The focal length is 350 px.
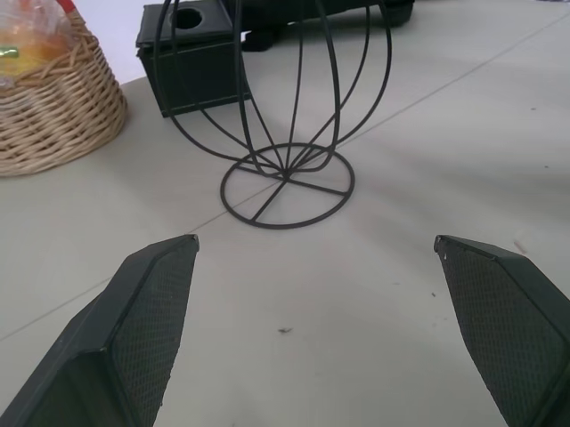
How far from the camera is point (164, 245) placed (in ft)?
0.279

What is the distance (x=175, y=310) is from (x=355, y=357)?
0.145 meters

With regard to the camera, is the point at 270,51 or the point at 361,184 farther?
the point at 270,51

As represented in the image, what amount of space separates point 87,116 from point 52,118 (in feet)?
0.111

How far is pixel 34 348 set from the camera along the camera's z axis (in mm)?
231

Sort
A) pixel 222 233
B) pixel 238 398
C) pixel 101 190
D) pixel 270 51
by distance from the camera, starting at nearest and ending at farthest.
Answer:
pixel 238 398 → pixel 222 233 → pixel 101 190 → pixel 270 51

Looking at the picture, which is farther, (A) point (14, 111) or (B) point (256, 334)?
(A) point (14, 111)

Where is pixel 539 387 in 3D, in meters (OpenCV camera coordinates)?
(0.046, 0.031, 0.063)

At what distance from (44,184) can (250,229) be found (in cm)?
24.6

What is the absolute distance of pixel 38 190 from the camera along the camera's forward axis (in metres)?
0.364

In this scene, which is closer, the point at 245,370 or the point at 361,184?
the point at 245,370

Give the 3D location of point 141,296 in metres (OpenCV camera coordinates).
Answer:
(-0.027, 0.015, 0.066)

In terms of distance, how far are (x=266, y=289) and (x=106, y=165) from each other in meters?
0.255

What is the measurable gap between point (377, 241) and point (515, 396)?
19.3 cm

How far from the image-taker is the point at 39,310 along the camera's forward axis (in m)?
0.253

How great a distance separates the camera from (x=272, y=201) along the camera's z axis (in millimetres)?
307

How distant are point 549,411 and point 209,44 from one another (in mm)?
437

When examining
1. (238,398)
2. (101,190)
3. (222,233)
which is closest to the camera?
(238,398)

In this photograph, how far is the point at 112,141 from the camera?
0.417m

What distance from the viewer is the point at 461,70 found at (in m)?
0.442

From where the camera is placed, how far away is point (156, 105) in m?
0.475

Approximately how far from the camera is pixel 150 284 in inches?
2.76

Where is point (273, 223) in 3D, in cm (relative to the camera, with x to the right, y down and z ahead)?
(-0.8, 0.7, 28.8)
